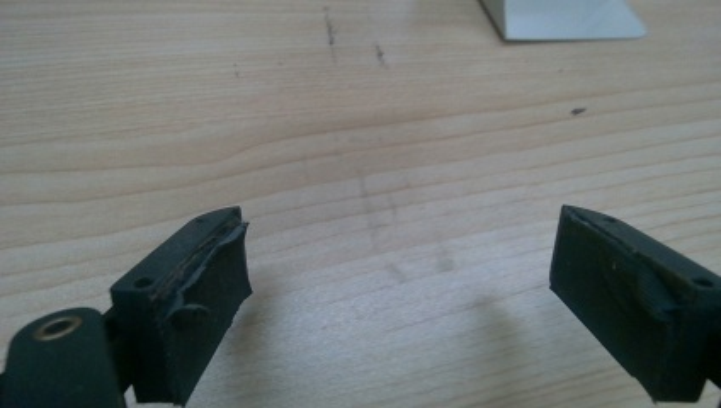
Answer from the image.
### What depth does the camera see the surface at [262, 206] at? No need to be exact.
approximately 13 cm

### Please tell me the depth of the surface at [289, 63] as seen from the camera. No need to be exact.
approximately 16 cm

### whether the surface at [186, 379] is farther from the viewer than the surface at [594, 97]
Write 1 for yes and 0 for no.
0

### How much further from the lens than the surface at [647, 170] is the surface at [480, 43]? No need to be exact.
approximately 3 cm

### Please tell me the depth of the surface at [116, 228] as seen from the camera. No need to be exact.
approximately 12 cm

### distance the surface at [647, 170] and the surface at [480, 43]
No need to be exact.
approximately 9 cm

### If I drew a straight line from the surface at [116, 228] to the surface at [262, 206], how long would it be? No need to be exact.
approximately 5 cm

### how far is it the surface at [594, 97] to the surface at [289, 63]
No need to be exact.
approximately 14 cm

